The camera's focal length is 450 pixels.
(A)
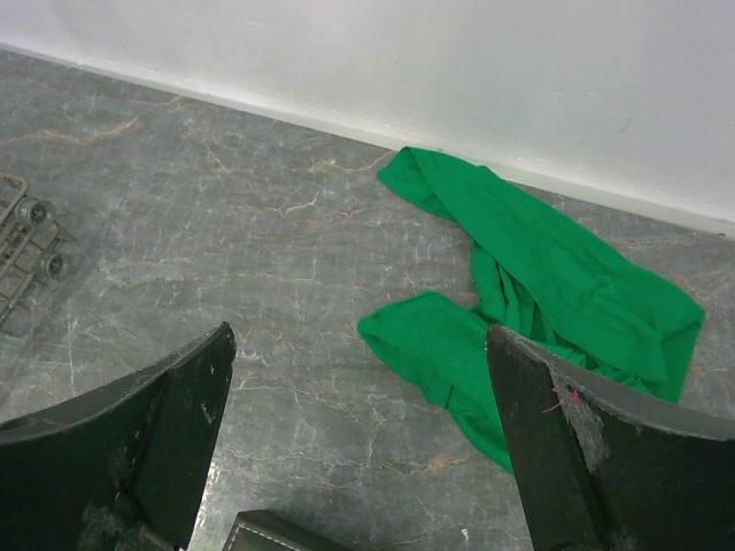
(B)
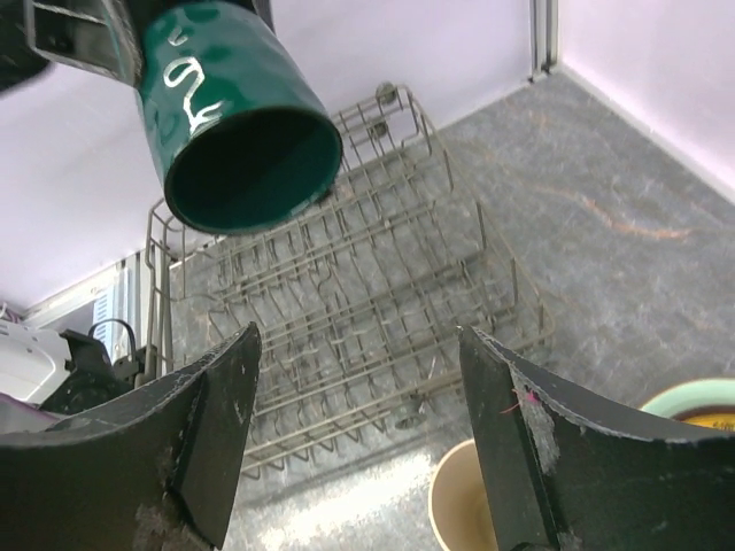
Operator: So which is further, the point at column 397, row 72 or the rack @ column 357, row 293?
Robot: The point at column 397, row 72.
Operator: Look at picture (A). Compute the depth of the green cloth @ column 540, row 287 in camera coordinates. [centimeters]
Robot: Approximately 44 centimetres.
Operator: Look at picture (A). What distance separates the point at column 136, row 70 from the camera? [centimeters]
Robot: Approximately 63 centimetres.
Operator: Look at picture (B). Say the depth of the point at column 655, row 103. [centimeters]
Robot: Approximately 57 centimetres.
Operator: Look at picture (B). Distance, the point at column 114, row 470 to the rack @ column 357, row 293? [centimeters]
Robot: Approximately 52 centimetres.
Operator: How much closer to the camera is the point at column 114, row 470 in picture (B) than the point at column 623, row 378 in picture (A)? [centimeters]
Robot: 34 centimetres.
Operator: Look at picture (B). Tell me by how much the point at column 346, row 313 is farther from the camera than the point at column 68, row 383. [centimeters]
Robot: Approximately 11 centimetres.
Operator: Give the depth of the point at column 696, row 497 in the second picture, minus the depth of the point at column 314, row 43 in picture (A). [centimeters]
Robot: -45 centimetres.
